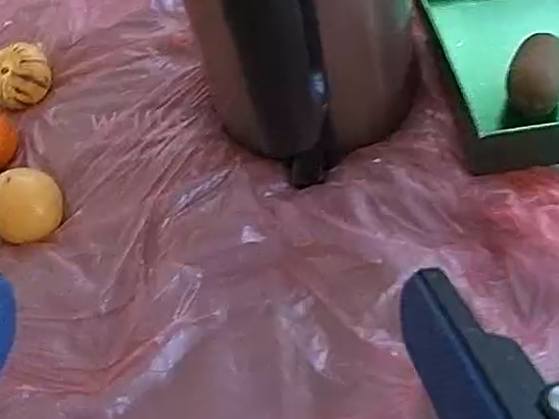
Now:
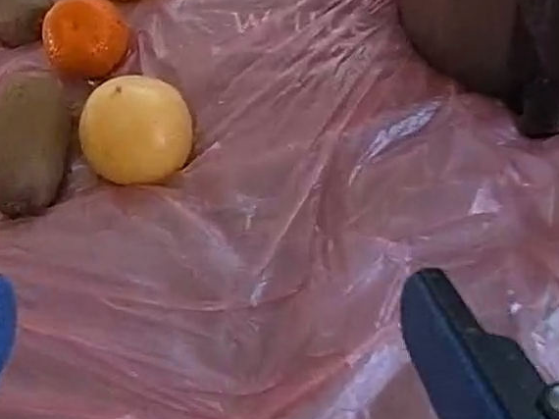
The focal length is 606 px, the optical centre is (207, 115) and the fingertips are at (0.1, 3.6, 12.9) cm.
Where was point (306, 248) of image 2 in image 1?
[134, 274]
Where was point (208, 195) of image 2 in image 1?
[72, 246]
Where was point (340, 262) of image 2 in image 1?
[155, 281]
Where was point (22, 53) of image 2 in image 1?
out of view
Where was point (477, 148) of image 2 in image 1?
[247, 199]
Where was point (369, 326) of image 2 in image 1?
[169, 318]
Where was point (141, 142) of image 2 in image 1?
[27, 214]
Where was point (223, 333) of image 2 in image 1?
[83, 332]
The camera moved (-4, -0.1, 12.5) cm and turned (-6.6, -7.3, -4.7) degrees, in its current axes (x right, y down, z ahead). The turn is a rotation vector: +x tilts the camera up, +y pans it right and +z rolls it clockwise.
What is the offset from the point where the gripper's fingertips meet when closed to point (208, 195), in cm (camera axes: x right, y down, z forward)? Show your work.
Match in image 1: (72, 246)
Lens distortion: too large to triangulate
Depth ≈ 24.4 cm
Right of the camera = (x − centre x) × depth ÷ focal length = (208 − 207) × 24.4 ÷ 606 = 0.0 cm
Down from the camera = (y − centre y) × depth ÷ focal length = (195 − 115) × 24.4 ÷ 606 = 3.2 cm
Offset = (right, down, depth) − fingertips = (0.0, 3.2, 24.4) − (0.1, 3.6, 12.9) = (-0.1, -0.4, 11.5) cm
Is that point where the fingertips would close? no
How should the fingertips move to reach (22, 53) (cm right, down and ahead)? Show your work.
Match in image 1: out of view, so can't triangulate
Depth ≈ 34.1 cm
Right of the camera ≈ -10.8 cm
Down from the camera ≈ -3.6 cm
Offset = (right, down, depth) − fingertips = (-10.8, -3.6, 34.1) − (0.1, 3.6, 12.9) = (-10.9, -7.2, 21.2) cm
Is that point where the fingertips would close? no
